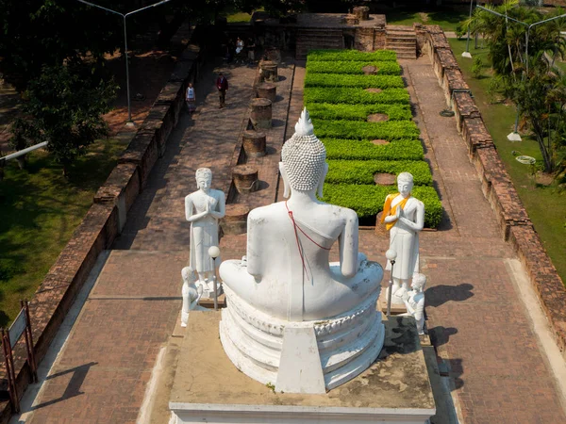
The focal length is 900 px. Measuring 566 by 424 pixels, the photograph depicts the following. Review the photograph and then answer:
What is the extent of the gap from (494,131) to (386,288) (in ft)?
40.9

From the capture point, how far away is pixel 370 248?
1939 cm

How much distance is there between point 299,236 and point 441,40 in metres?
23.5

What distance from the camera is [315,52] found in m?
32.3

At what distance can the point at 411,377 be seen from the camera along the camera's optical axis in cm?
1201

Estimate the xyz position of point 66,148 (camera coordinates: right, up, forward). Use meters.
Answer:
(-5.45, 1.60, 22.72)

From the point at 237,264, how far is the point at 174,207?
9489mm

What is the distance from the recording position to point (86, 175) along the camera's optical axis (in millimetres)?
23781

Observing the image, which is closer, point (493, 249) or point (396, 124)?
point (493, 249)

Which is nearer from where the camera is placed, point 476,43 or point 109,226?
point 109,226

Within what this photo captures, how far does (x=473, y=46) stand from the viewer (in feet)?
119

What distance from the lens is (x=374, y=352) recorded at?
12.3 m

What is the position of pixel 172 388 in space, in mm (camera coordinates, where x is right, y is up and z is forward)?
(-1496, -2387, 12188)

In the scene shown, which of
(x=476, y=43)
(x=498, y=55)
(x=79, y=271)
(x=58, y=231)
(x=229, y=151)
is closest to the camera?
(x=79, y=271)

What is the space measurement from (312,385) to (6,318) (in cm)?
803

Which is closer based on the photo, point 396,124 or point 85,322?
point 85,322

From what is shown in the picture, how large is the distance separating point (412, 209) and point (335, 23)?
2084cm

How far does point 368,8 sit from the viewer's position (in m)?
36.7

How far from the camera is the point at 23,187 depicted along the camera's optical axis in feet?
75.8

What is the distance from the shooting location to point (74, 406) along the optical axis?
14.4m

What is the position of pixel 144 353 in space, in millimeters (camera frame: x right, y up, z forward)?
(-2401, -2466, 15688)

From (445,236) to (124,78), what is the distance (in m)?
15.6

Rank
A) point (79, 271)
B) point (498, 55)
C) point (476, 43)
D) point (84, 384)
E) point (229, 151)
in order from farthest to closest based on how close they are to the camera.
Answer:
1. point (476, 43)
2. point (498, 55)
3. point (229, 151)
4. point (79, 271)
5. point (84, 384)
